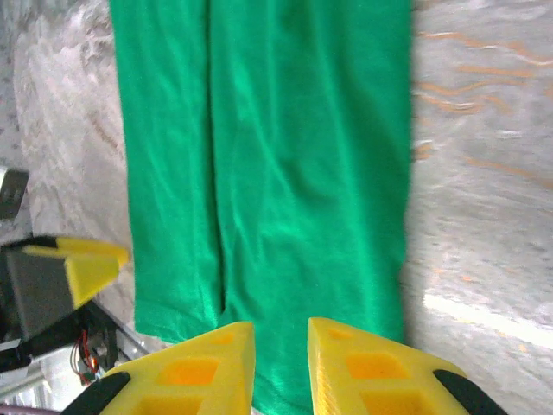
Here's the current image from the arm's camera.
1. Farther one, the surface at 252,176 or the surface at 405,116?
surface at 252,176
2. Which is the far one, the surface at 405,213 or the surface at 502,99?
surface at 405,213
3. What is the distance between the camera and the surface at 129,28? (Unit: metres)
0.243
